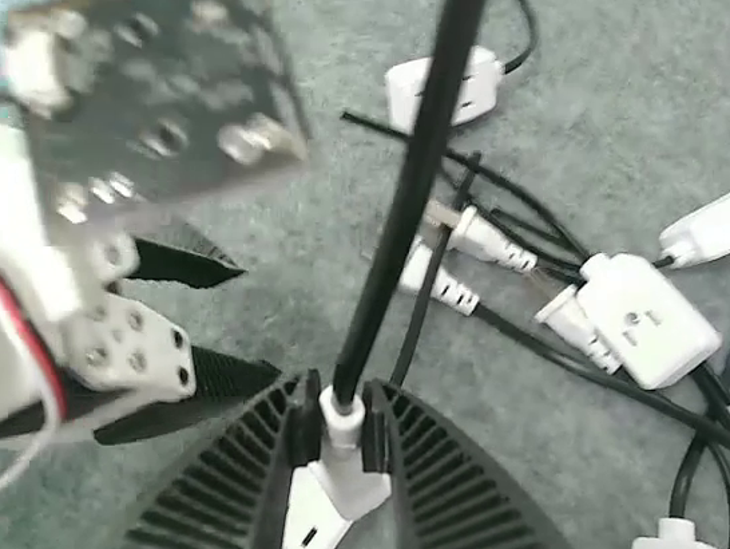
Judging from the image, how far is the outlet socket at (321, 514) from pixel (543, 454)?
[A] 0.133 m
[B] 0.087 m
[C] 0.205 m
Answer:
[B]
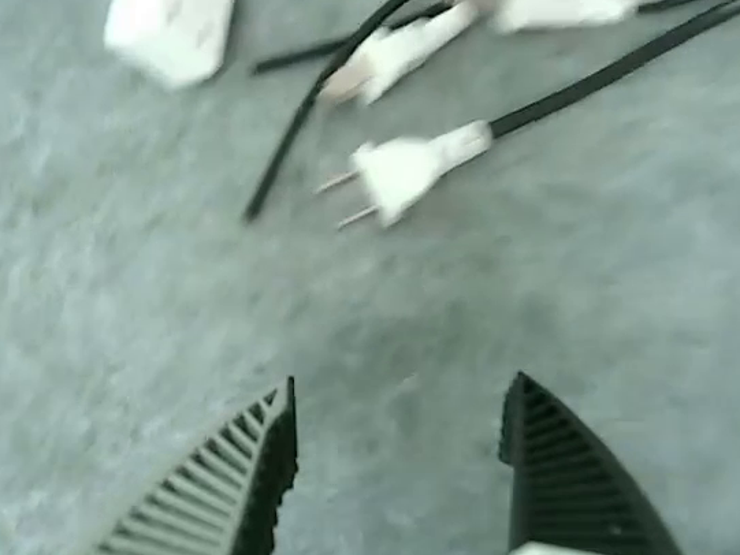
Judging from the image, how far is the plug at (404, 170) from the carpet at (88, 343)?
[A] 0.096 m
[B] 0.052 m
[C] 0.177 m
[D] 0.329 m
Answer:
[A]
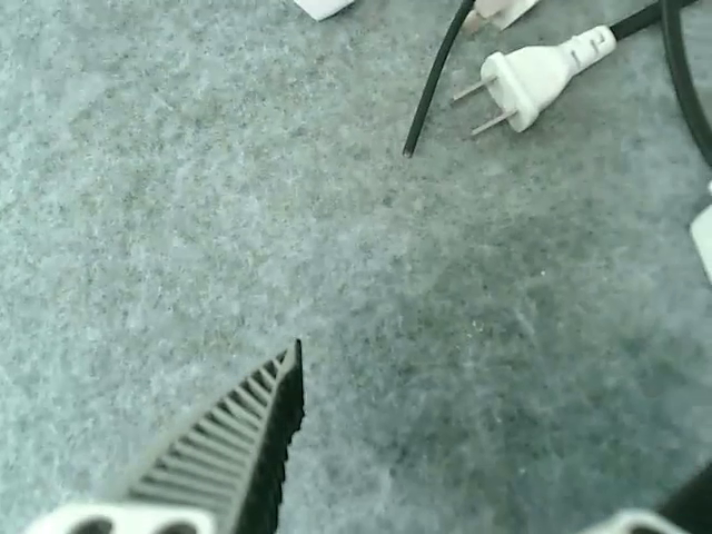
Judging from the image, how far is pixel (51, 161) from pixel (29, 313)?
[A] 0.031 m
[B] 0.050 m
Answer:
[B]
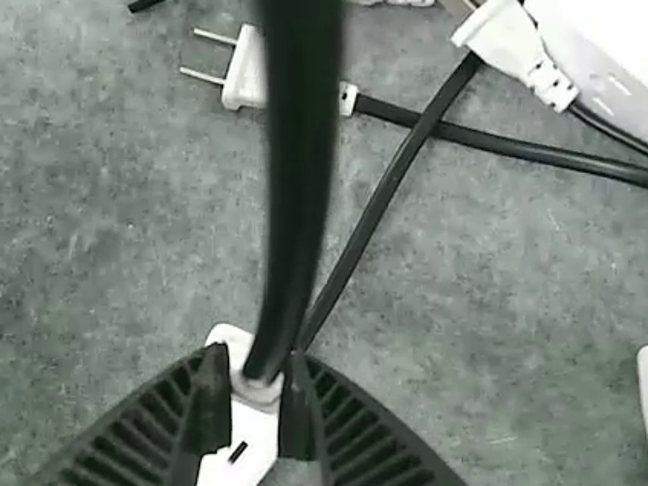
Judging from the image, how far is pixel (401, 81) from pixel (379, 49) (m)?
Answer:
0.012 m
